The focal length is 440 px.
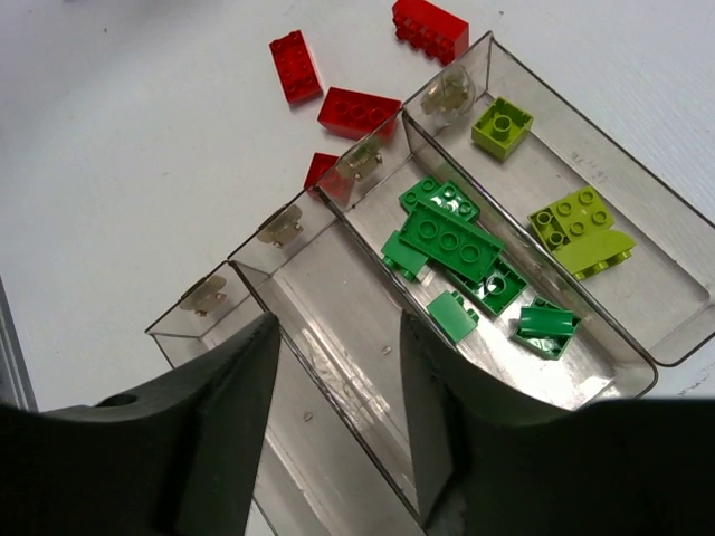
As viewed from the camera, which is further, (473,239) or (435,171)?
(435,171)

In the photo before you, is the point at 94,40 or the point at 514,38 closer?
the point at 514,38

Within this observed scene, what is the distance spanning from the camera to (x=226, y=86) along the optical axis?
416 millimetres

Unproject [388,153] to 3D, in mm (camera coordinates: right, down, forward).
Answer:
(23, -92, 332)

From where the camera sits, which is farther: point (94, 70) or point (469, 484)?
point (94, 70)

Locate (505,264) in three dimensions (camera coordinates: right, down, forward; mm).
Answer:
(101, -7, 298)

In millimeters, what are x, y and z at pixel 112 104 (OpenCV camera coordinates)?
(-254, -176, 447)

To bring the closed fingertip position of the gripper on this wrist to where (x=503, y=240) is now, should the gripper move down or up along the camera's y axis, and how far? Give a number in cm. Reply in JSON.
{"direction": "up", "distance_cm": 4.0}

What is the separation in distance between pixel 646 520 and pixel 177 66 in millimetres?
507

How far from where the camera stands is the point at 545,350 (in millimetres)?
288

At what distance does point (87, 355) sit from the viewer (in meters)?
0.394

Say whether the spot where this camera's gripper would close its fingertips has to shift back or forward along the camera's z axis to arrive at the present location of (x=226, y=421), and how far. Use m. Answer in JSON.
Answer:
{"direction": "back", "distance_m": 0.060}

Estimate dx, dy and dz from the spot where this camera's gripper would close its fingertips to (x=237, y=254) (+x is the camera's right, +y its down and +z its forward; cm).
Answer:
(-7.8, -3.1, 15.7)

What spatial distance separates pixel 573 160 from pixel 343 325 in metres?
0.210

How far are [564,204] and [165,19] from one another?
43.5cm

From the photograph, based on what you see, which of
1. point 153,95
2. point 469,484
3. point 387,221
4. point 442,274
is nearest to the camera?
point 469,484

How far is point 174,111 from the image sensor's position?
0.425 meters

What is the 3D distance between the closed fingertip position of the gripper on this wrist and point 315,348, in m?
0.202

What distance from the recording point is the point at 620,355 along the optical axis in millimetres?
272

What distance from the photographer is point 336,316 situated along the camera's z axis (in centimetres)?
34.6

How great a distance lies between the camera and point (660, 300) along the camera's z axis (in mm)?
294

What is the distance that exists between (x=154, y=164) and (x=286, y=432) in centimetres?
28.0

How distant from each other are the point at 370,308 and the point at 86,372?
266mm

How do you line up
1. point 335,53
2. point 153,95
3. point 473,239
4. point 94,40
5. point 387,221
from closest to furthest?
point 473,239 < point 387,221 < point 335,53 < point 153,95 < point 94,40

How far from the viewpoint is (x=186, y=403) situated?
0.073 m

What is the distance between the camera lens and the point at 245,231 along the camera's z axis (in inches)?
14.99

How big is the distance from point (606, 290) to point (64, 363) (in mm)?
458
